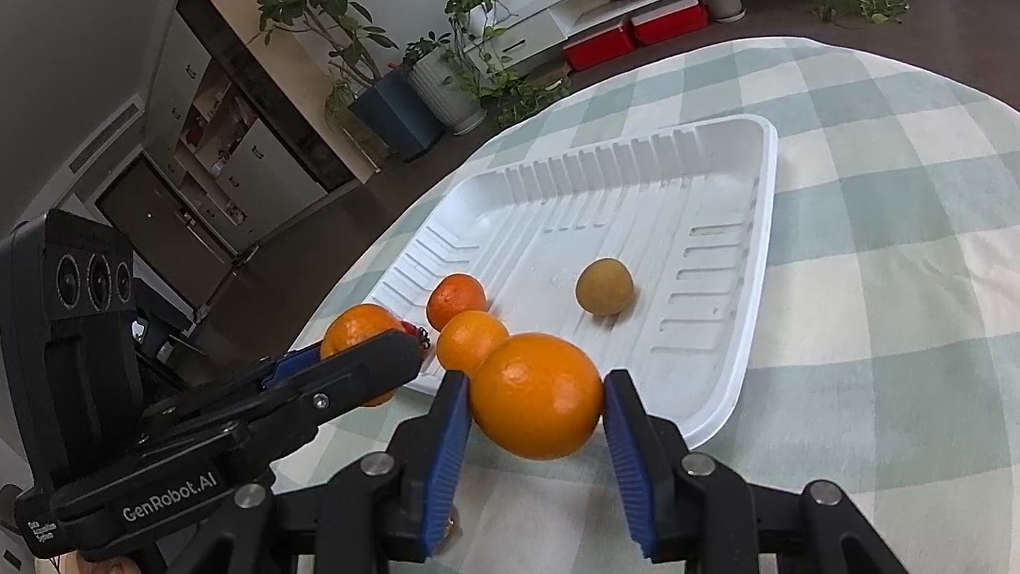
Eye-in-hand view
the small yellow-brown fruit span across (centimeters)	3
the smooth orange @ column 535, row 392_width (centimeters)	3
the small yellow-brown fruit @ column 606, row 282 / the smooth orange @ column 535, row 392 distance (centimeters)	11
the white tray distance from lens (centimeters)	26
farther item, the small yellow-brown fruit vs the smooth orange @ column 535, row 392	small yellow-brown fruit
